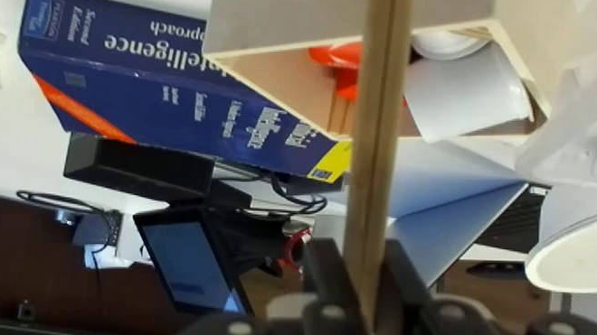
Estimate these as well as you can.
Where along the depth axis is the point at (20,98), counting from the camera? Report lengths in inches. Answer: Roughly 25.3 in
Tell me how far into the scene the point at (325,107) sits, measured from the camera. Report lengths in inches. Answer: Roughly 15.3 in
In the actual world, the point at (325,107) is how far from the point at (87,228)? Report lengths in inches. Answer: Roughly 49.6 in
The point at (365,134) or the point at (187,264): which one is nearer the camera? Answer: The point at (365,134)
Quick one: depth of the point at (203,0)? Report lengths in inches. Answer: Roughly 14.9 in
